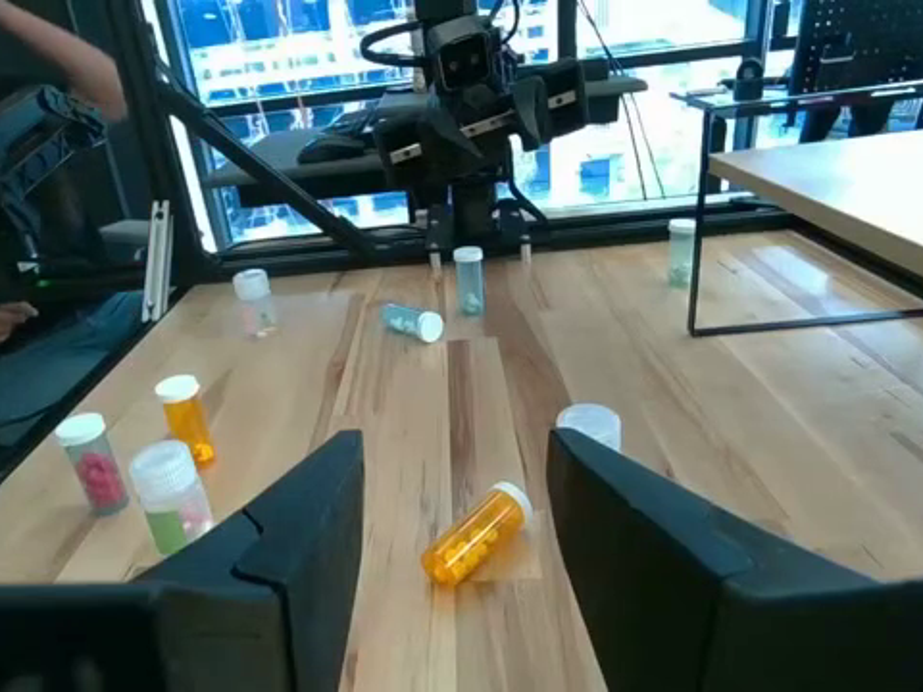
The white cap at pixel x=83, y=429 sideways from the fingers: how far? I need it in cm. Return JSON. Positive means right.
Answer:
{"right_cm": -20.2}
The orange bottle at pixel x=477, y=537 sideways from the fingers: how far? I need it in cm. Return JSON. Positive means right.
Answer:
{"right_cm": 2.5}
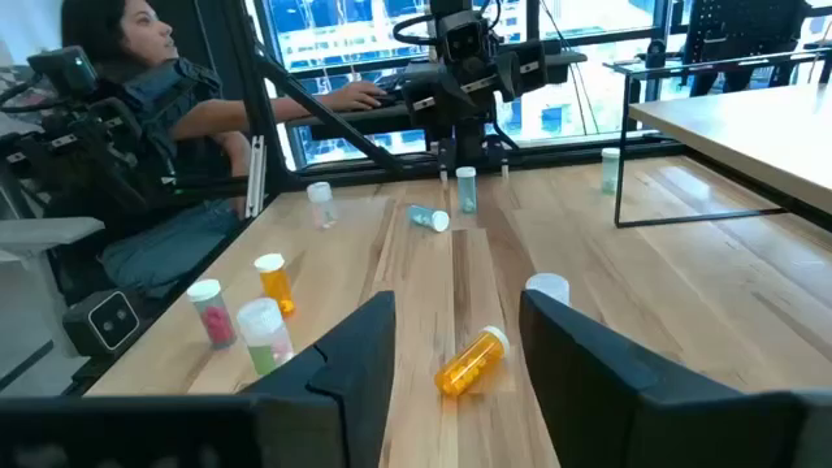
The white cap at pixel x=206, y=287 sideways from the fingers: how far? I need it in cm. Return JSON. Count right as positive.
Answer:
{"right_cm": -20.4}
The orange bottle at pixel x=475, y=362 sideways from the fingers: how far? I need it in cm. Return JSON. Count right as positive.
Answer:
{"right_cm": 2.7}
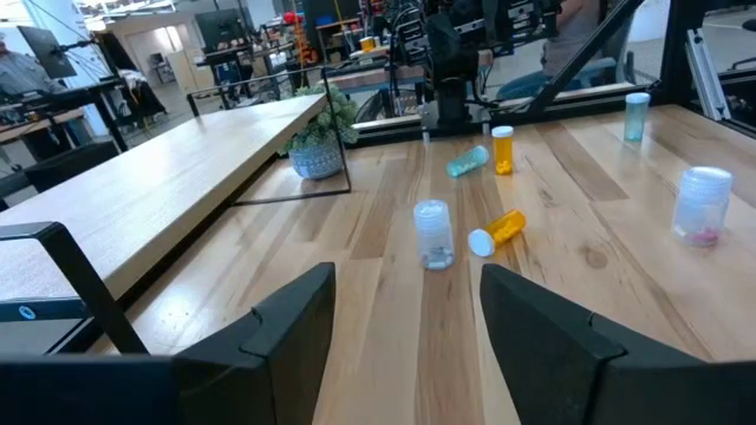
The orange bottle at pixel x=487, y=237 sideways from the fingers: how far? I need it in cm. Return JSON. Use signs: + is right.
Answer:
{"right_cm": 9.1}
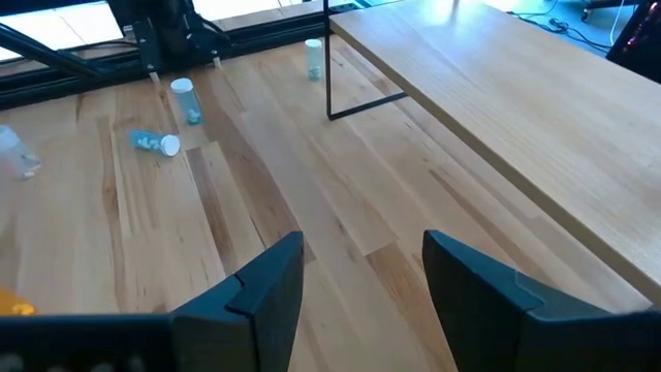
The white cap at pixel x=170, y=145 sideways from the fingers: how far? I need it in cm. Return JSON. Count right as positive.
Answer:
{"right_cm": -23.0}
